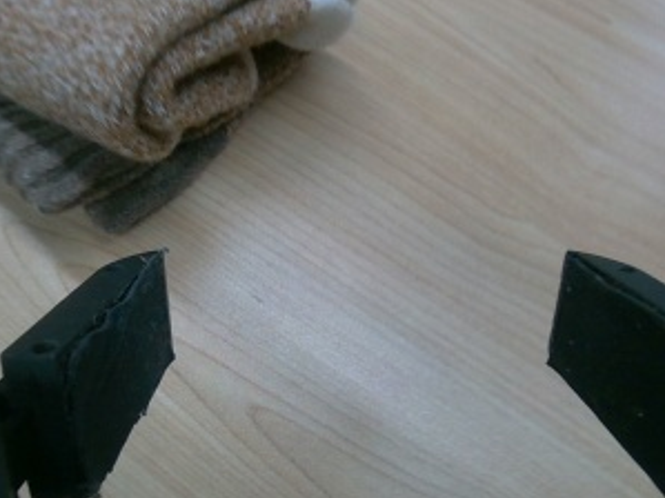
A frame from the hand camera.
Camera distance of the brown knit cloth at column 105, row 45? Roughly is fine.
0.12 m
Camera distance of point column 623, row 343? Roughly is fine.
0.08 m
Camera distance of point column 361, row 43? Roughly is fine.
0.24 m
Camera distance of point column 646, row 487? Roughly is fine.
0.18 m
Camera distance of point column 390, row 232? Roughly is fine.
0.20 m
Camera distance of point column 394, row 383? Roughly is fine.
0.18 m
